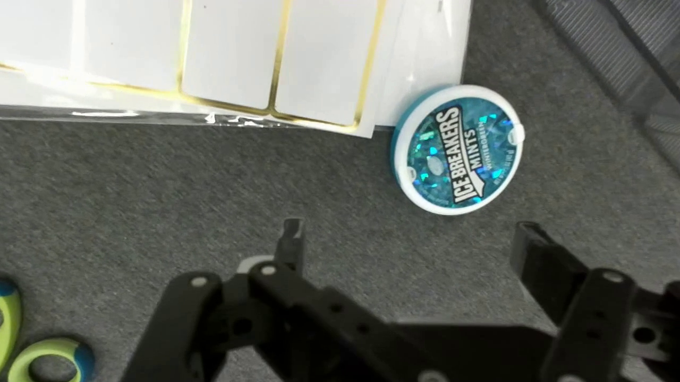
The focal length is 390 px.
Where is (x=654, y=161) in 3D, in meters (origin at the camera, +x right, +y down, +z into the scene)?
(0.220, -0.022, 0.273)

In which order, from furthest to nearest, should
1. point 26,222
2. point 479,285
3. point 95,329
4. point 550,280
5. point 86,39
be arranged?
point 479,285
point 95,329
point 26,222
point 86,39
point 550,280

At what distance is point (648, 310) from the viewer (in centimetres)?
11.1

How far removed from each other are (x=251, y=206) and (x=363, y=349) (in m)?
0.17

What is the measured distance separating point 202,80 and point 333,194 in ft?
0.33

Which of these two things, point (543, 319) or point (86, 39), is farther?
point (543, 319)

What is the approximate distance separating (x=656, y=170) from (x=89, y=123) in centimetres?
36.7

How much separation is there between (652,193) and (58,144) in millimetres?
386

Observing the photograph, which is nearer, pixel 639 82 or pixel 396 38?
pixel 396 38

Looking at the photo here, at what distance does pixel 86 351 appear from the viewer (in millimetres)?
247

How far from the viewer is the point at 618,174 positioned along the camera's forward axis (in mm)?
272

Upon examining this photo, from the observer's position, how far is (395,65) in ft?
0.75

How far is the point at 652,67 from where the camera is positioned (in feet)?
0.83

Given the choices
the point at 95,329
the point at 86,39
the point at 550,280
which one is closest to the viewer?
the point at 550,280

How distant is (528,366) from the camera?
8.3 cm

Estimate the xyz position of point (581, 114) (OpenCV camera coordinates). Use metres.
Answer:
(0.158, -0.052, 0.256)

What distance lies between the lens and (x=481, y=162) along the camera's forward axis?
23.1cm

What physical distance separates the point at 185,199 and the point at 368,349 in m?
0.19

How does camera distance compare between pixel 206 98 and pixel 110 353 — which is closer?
pixel 206 98

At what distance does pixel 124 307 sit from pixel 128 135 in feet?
0.36

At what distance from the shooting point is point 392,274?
0.883ft

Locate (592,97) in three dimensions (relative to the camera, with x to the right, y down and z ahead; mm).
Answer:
(164, -62, 254)

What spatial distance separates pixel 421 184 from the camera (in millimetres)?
230
